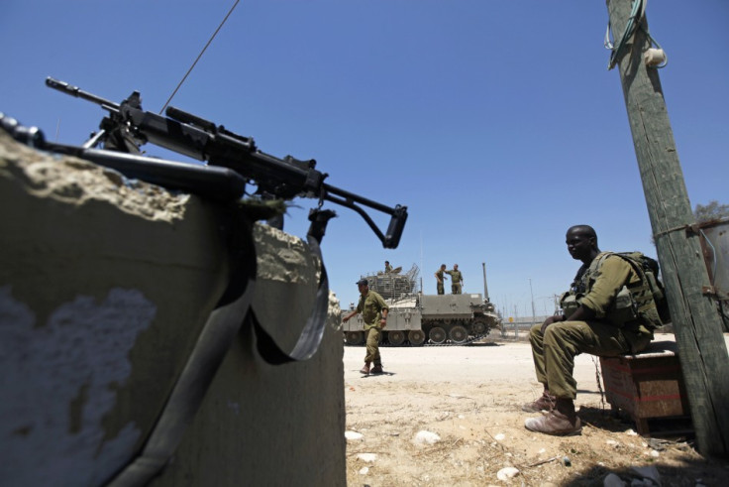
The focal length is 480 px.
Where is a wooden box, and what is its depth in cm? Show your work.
Pixel: (646, 384)
Opposite edges: (602, 370), (685, 397)
Size in pixels = √((685 − 602)² + (397 − 370)²) = 87 px
Physical size ≈ 46.3 cm
Depth = focal length × physical size ÷ size in pixels = 480 × 46.3 ÷ 87 = 255.4 cm
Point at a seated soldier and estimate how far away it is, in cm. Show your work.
Pixel: (587, 328)
Opposite edges: (540, 431), (619, 257)
Size in pixels = √((619 − 540)² + (431 − 257)²) = 191 px
Physical size ≈ 106.0 cm
Depth = focal length × physical size ÷ size in pixels = 480 × 106.0 ÷ 191 = 266.4 cm
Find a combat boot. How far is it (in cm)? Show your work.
Pixel: (557, 420)
Opposite edges: (524, 426), (576, 416)
Size in pixels = √((576 − 524)² + (426 − 416)²) = 53 px
Physical size ≈ 28.6 cm
Depth = focal length × physical size ÷ size in pixels = 480 × 28.6 ÷ 53 = 259.0 cm
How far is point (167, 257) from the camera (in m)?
1.035
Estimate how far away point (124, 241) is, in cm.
97.8
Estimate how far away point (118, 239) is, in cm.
97.2
